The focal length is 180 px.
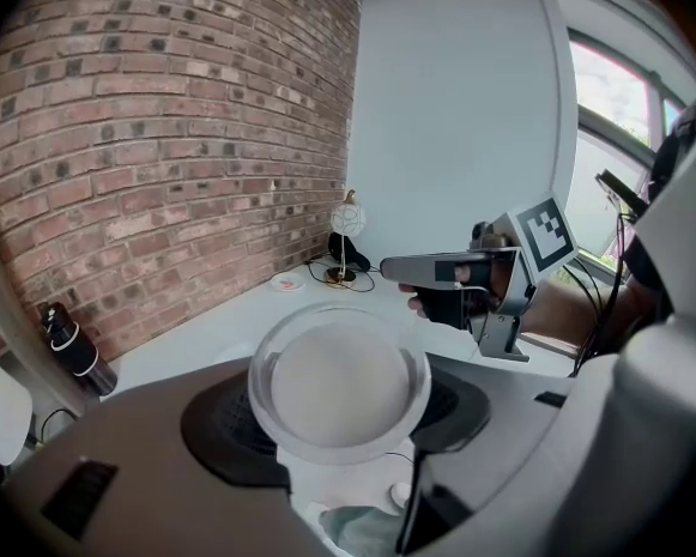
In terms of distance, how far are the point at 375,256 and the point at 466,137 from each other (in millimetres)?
807

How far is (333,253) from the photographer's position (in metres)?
0.933

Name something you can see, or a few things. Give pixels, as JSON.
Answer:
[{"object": "clear cup", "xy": [339, 383]}]

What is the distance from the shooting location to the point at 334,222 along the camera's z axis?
0.615m

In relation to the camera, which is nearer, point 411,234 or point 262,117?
point 262,117

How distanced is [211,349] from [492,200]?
4.116 ft

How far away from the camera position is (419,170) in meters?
0.791

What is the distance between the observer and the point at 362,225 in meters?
0.619

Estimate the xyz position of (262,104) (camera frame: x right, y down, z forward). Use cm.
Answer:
(-27.5, -57.1, 40.7)

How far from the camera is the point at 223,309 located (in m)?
0.561

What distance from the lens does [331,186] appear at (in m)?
0.889

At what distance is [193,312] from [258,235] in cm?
36.0

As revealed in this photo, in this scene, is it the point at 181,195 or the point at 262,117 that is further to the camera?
the point at 262,117

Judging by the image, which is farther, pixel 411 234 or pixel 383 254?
pixel 383 254

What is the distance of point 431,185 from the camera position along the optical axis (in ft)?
2.614

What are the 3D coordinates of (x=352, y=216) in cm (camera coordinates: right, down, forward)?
(1.7, -21.0, 58.7)

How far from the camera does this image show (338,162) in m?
0.861

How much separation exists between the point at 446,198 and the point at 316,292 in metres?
0.769
